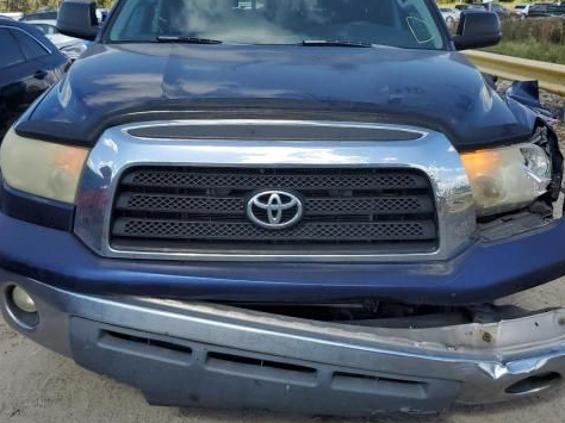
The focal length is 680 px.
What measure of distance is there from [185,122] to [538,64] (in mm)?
7936

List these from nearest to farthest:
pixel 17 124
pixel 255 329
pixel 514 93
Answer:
pixel 255 329 < pixel 17 124 < pixel 514 93

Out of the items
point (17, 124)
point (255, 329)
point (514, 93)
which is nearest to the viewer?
point (255, 329)

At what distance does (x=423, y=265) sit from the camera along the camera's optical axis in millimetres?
2216

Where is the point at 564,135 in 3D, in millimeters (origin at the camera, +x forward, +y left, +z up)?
(8249, -3462, 937)

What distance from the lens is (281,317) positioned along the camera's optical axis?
218 cm

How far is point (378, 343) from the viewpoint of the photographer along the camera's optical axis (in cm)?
213

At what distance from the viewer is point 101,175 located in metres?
2.20

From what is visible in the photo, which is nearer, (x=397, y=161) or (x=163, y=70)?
(x=397, y=161)

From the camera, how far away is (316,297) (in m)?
2.15

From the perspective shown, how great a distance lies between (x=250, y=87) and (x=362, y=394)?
3.65 feet

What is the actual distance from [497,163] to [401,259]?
483mm

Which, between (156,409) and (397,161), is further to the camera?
(156,409)

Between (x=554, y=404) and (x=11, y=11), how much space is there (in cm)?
8167

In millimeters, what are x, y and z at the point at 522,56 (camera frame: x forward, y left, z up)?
(15624, -5594, 3609)

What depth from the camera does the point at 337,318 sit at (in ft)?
7.73

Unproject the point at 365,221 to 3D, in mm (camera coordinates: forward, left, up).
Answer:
(2255, -276, -32)

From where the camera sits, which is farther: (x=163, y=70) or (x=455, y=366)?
(x=163, y=70)

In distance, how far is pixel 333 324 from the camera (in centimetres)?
219

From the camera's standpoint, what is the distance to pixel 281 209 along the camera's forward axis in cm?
219

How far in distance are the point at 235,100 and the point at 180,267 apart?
0.58 meters

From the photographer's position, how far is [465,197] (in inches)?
87.7

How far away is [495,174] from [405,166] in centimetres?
35
